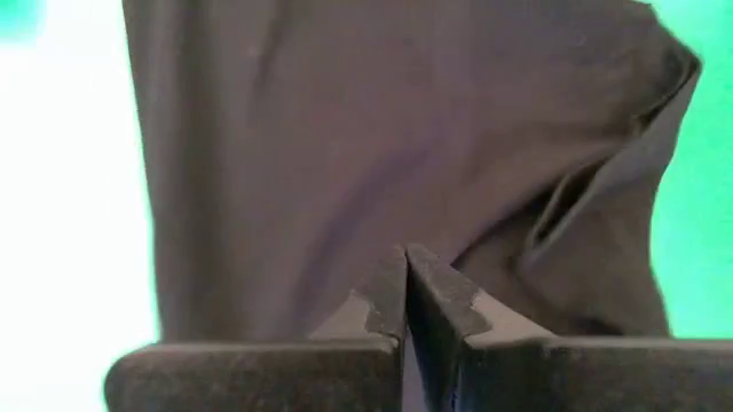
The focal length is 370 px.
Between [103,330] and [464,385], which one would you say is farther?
[103,330]

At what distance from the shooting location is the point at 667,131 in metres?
0.202

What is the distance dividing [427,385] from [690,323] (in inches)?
7.41

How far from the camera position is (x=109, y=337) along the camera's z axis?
0.624ft

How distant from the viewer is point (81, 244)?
0.198 meters

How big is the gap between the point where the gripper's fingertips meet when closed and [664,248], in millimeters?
174

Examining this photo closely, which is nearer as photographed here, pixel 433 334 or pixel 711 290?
pixel 433 334

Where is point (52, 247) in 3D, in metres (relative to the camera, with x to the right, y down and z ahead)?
(-0.168, 0.022, 0.198)

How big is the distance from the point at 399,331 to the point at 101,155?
8.53 inches

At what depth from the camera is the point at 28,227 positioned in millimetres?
201

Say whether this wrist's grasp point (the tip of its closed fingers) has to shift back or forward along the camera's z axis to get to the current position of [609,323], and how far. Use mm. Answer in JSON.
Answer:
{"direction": "forward", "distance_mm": 70}

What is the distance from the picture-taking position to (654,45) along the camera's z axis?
0.211m

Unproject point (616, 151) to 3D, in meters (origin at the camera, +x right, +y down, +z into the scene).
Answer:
(0.133, -0.029, 0.194)

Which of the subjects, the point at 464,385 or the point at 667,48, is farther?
the point at 667,48

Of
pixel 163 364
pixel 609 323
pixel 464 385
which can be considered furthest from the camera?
pixel 609 323

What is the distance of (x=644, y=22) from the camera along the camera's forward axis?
0.692 ft

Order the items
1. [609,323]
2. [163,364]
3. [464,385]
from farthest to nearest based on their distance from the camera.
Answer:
1. [609,323]
2. [464,385]
3. [163,364]

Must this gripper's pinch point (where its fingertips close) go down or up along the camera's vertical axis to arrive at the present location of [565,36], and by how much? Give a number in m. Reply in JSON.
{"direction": "up", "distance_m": 0.115}

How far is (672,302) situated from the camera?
192mm

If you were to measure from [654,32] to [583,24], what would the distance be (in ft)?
0.139

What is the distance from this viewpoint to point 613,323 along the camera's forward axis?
0.586ft

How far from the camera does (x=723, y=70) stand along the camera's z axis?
211 millimetres

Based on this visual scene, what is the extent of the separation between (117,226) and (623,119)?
28.4 centimetres

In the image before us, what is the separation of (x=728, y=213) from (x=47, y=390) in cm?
36.9

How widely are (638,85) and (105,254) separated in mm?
311

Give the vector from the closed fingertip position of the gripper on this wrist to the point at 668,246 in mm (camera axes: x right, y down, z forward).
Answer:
(153, 3, 88)

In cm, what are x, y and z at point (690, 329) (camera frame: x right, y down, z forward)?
(16.8, 6.3, 19.0)
